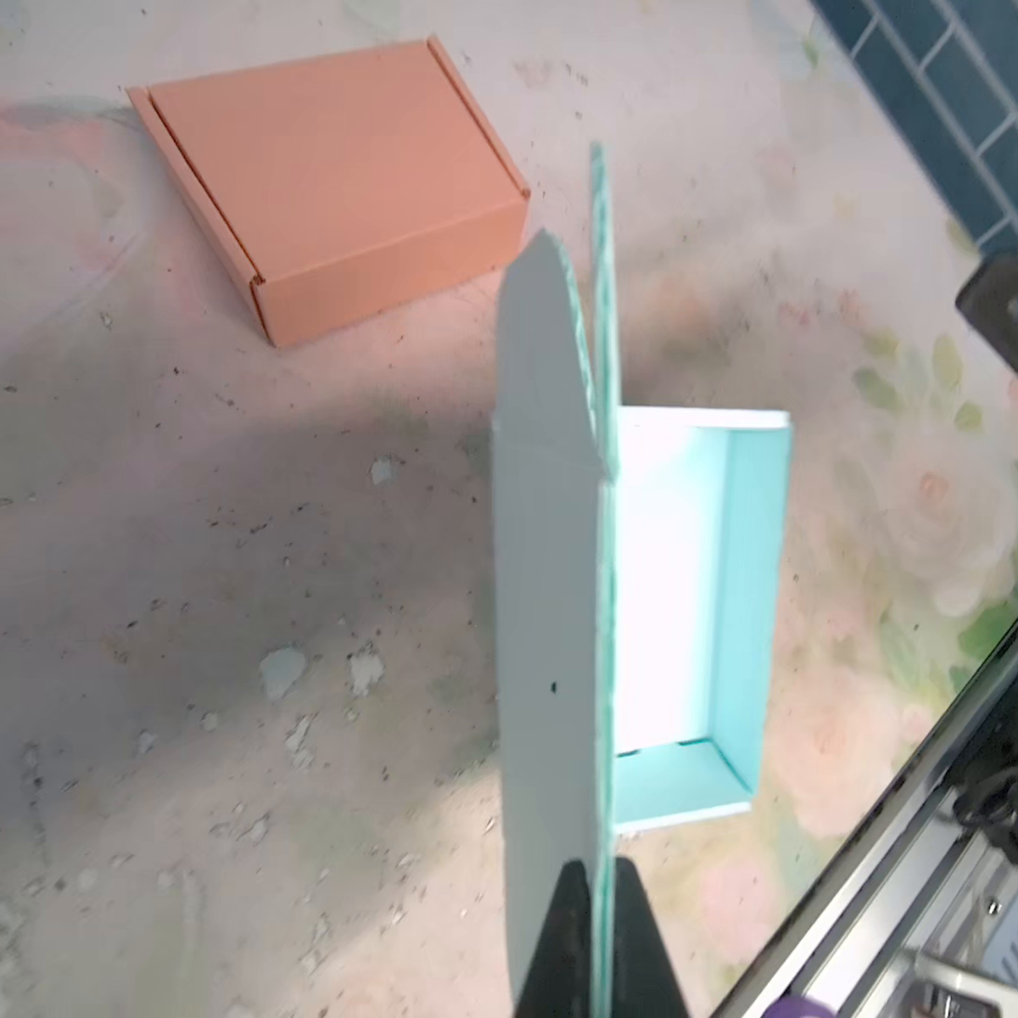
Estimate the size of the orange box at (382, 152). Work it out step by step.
Physical span ≈ 15.5 cm
Edges: (198, 222), (482, 115)
Span in the image = √((482 − 198)² + (222 − 115)²) = 303 px
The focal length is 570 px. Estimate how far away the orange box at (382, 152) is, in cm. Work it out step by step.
Distance = focal length × physical span ÷ span in the image = 570 × 15.5 ÷ 303 = 29.2 cm
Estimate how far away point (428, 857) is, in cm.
26.1
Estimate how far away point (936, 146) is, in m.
0.561
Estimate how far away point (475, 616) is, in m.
0.292
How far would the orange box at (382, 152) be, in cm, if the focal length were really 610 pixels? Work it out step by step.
Distance = focal length × physical span ÷ span in the image = 610 × 15.5 ÷ 303 = 31.2 cm
